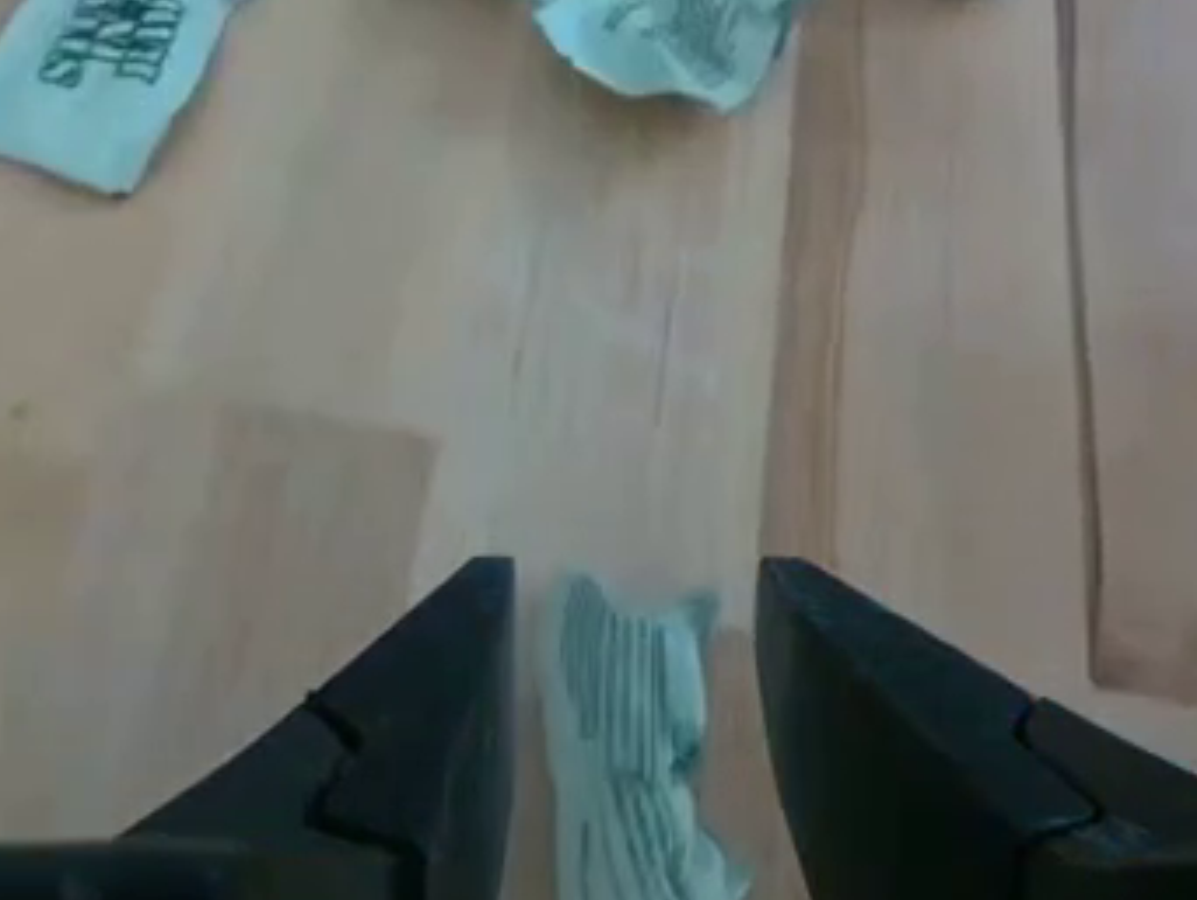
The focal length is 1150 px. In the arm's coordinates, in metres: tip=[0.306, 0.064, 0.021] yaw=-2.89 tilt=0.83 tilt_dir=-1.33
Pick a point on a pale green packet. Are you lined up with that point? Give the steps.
Pale green packet: pixel (649, 880)
Where the gripper would land if lowered straight down: (639, 693)
Error right in the image ≈ 0.001 m
Error up in the image ≈ -0.021 m
Image right, in the arm's axes = (cos(yaw), sin(yaw)) = (cos(-2.89), sin(-2.89)) = (-0.969, -0.249)
Image up, in the arm's axes = (-sin(yaw), cos(yaw)) = (0.249, -0.969)
Move = error right · image right + error up · image up = 0.001 · (-0.969, -0.249) + (-0.021) · (0.249, -0.969) = (-0.006, 0.020) m
Target = tip + move = (0.306, 0.064) + (-0.006, 0.020) = (0.300, 0.084) m
Distance to move = √((-0.006)² + 0.020²) = 0.021 m
Lined up (within 0.02 m)? 0.021 ≥ 0.02, so no
